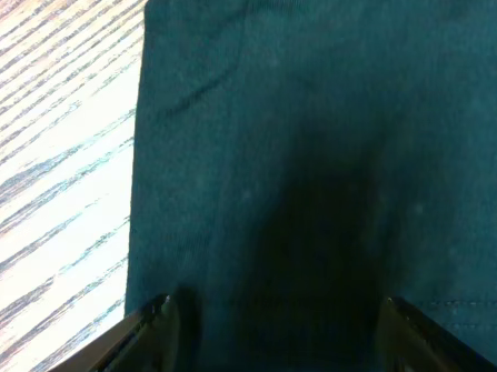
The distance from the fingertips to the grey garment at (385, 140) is 59 millimeters.
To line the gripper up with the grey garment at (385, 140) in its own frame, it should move 32 millimeters to the right and 38 millimeters up.
